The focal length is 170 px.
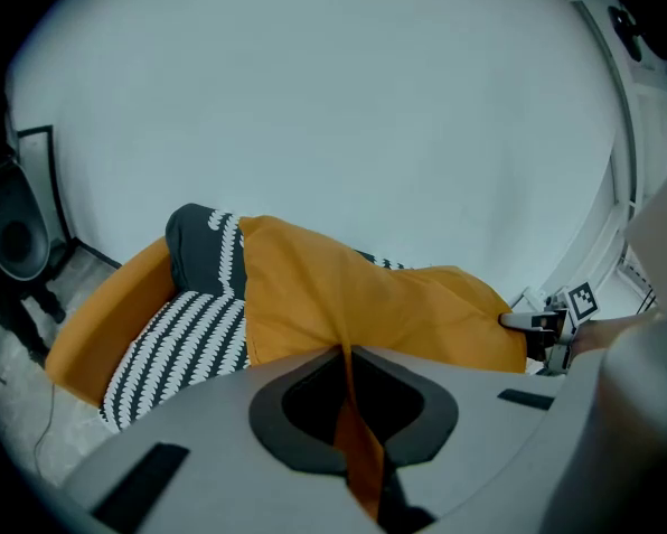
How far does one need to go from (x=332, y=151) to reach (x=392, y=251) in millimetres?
391

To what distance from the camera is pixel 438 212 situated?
0.51 m

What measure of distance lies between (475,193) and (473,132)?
210mm

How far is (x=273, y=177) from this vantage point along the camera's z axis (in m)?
0.45

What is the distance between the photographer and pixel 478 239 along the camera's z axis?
56.2 centimetres

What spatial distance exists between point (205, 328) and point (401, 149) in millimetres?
805

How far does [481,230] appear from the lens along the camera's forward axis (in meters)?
0.54

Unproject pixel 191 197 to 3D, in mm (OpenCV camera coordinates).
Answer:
(-480, -231, 456)

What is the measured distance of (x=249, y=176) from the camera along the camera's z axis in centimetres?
44.1

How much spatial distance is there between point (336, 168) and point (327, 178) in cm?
3.9

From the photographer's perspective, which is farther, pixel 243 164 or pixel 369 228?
pixel 369 228

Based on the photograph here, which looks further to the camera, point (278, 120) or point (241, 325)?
point (241, 325)

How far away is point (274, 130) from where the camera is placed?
37.3 centimetres

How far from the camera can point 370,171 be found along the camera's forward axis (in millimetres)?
450

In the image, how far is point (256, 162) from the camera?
0.42 m

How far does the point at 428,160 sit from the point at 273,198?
0.49 m

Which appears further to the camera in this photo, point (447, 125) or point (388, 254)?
point (388, 254)

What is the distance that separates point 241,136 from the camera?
0.37 meters

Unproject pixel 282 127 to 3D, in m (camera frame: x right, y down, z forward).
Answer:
(-0.142, -0.376, 0.370)

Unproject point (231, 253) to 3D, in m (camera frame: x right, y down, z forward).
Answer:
(-0.330, -0.042, 0.502)

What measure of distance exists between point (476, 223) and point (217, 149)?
36.58 inches
